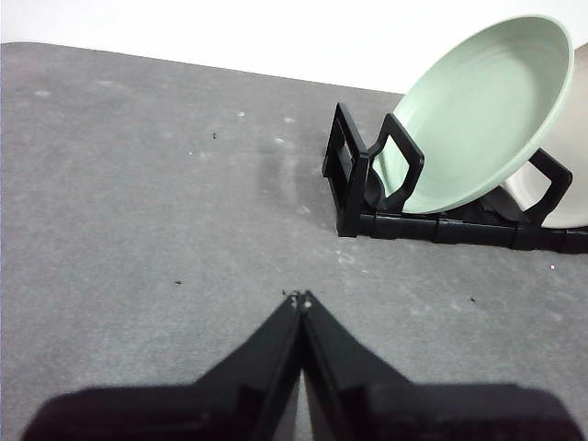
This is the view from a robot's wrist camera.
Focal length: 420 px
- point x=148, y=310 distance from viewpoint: 0.259 m
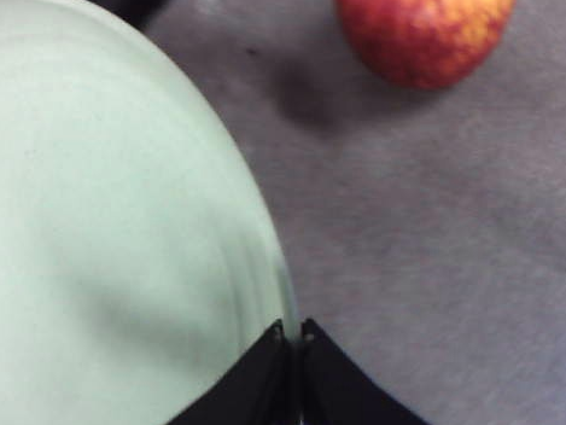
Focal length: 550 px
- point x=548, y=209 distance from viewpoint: 0.242 m
